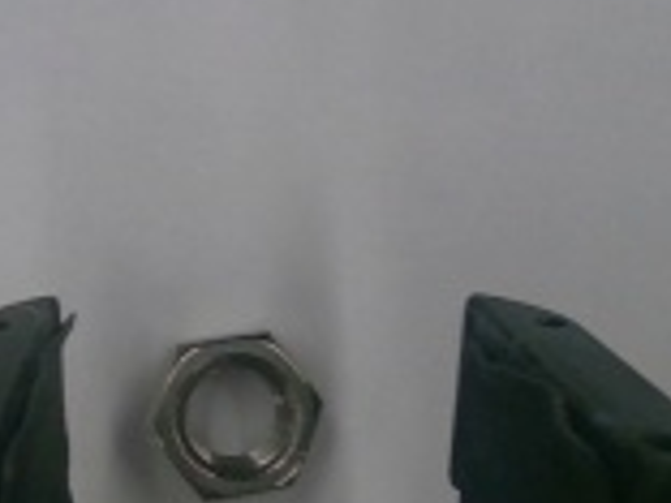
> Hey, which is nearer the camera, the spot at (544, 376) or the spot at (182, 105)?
The spot at (544, 376)
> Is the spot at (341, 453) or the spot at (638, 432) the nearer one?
The spot at (638, 432)
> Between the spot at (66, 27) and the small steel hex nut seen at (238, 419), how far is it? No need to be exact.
2 inches
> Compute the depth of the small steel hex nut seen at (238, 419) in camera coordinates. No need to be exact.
5 inches
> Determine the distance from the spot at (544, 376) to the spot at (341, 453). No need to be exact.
2 inches
